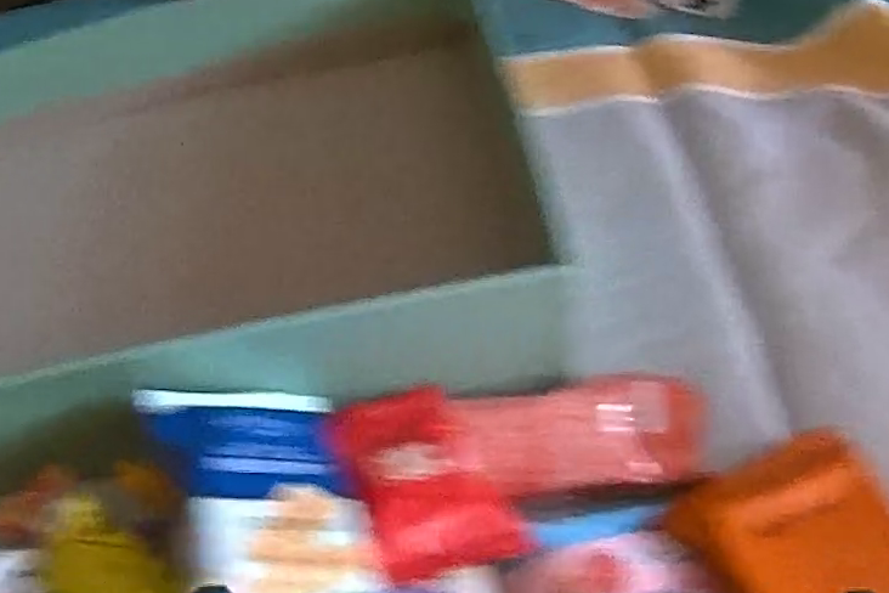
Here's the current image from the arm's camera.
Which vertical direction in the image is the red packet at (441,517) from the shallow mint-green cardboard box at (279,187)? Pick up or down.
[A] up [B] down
[B] down
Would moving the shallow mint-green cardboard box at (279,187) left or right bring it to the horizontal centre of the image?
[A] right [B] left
[A] right
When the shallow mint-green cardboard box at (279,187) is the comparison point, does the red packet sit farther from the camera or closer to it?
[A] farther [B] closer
[B] closer
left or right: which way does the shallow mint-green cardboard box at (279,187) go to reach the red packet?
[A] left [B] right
[B] right
